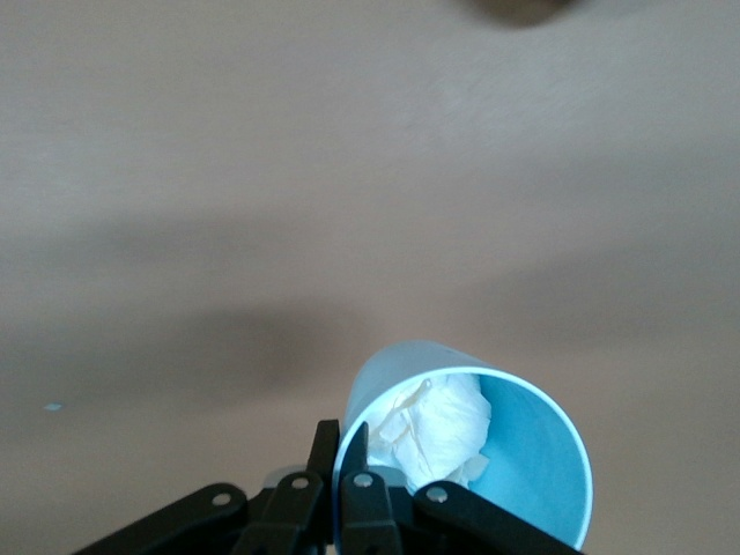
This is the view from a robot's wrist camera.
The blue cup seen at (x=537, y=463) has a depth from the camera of 6.3 in.
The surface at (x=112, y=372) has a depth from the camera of 12.6 in.
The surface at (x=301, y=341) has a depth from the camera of 13.0 in.
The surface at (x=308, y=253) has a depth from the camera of 12.4 in.
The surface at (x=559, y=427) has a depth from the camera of 5.8 in.
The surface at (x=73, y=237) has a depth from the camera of 11.6 in.
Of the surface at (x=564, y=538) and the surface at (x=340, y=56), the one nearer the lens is the surface at (x=564, y=538).
